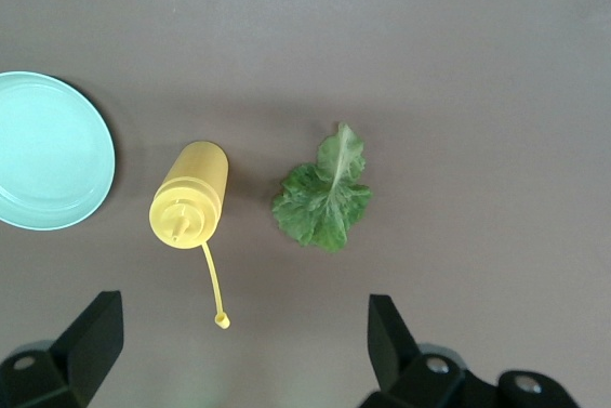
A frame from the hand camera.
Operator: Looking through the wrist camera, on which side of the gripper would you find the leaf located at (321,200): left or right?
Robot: Right
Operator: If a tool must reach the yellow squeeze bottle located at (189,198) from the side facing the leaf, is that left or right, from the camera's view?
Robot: Right
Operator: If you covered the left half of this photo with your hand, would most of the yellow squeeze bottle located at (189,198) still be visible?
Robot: No
